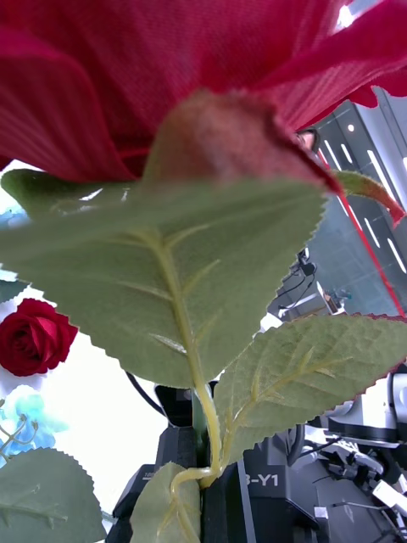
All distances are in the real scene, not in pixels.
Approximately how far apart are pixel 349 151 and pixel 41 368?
5192 mm

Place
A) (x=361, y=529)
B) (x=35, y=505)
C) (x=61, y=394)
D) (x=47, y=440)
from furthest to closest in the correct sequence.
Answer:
(x=361, y=529), (x=61, y=394), (x=47, y=440), (x=35, y=505)

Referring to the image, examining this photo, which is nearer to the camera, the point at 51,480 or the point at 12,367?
the point at 51,480

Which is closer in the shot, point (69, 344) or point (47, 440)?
point (47, 440)

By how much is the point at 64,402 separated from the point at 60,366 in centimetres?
5.0

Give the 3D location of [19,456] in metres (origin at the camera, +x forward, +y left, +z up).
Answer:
(0.262, 0.145, -0.147)

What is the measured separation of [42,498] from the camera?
0.269 meters

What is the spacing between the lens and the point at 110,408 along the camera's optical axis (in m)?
0.495

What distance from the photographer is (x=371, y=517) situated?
362.5cm

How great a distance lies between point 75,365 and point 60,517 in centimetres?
22.8

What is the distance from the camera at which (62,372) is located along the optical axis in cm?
45.4

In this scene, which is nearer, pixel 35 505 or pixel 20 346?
pixel 35 505

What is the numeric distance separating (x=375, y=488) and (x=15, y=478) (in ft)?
5.287

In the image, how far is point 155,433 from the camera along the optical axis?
0.551 meters

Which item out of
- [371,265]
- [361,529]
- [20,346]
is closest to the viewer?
[20,346]

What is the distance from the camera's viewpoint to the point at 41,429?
11.59 inches

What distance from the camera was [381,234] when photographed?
4.996m

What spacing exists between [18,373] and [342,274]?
5.451 metres

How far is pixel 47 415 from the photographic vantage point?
11.81 inches

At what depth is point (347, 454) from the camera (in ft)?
4.811

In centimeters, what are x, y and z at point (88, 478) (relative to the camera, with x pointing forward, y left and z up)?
(29.2, 10.0, -18.4)

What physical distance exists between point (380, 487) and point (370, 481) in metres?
0.047

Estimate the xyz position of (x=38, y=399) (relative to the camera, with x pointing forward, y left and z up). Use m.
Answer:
(0.299, 0.148, -0.116)
